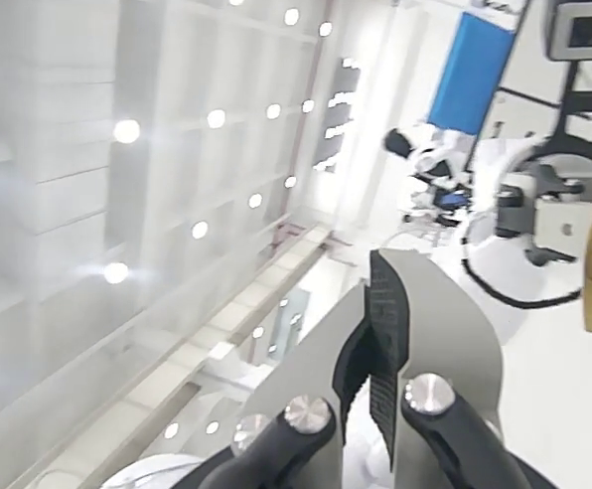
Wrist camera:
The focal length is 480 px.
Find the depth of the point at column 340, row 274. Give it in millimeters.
7097

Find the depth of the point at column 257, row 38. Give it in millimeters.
5752

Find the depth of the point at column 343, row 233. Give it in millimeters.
7210

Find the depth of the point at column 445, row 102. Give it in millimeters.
1875

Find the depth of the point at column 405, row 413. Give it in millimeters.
84

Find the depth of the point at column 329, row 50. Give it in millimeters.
7012

